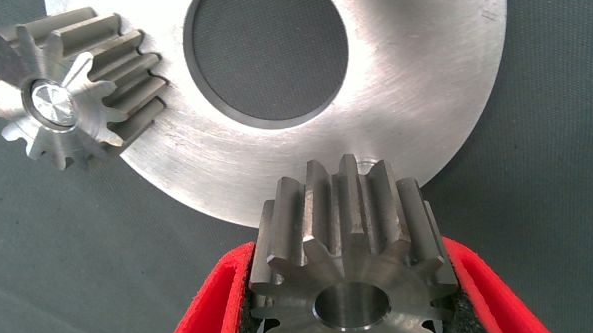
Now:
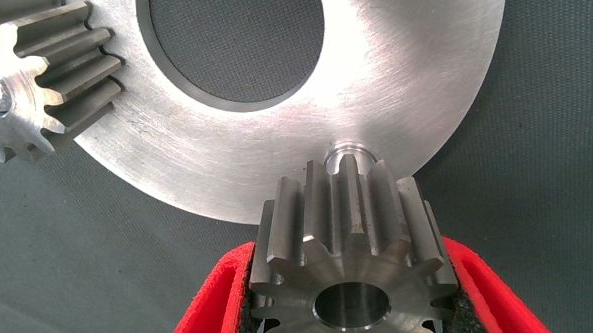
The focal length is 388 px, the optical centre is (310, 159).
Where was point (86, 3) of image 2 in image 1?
[139, 32]
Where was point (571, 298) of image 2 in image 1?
[559, 302]
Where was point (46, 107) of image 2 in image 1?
[108, 123]
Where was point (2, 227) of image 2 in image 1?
[34, 229]
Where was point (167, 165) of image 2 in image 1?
[198, 175]
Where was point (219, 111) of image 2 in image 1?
[249, 128]
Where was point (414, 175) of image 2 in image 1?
[421, 188]
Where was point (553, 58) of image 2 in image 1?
[544, 89]
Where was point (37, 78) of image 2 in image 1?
[104, 99]
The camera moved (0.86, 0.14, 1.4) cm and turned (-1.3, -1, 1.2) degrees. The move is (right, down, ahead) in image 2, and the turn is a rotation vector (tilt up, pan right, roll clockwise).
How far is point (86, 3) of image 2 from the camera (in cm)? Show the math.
Match in image 1: (139, 32)
Lens distortion: small
Without the rotation = (139, 32) rotated by (1.3, 1, -1.2) degrees = (143, 27)
Disparity in x = 143 - 86 = 57 px
Pixels from centre = 143 - 310 = -167 px
Depth = (focal length * move right - pixels from centre * move ahead) / disparity = (388 * 0.86 - (-167) * 1.4) / 57 = (333.68 - (-233.8)) / 57 = 567.48 / 57 = 10.0 cm
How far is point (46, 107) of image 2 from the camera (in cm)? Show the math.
Match in image 1: (108, 123)
Lens distortion: small
Without the rotation = (108, 123) rotated by (1.3, 1, -1.2) degrees = (115, 119)
Disparity in x = 115 - 46 = 69 px
Pixels from centre = 115 - 310 = -195 px
Depth = (focal length * move right - pixels from centre * move ahead) / disparity = (388 * 0.86 - (-195) * 1.4) / 69 = (333.68 - (-273)) / 69 = 606.68 / 69 = 8.8 cm
